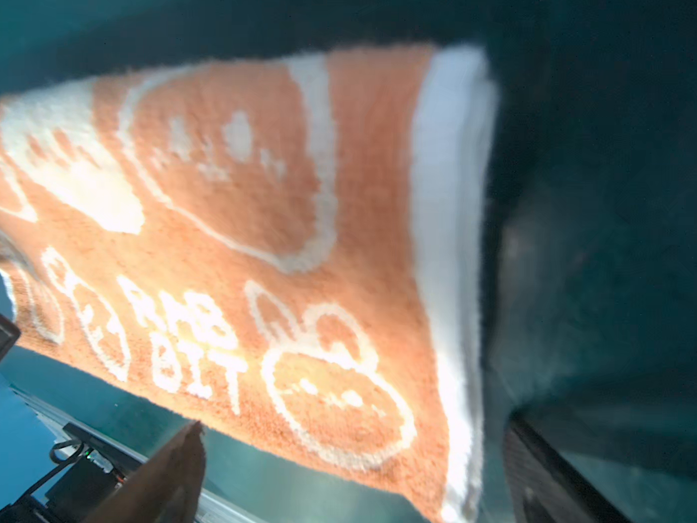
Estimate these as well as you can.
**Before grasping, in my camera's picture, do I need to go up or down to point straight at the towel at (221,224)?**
up

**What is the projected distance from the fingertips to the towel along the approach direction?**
2.5 cm

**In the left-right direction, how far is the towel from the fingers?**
left 3.3 cm

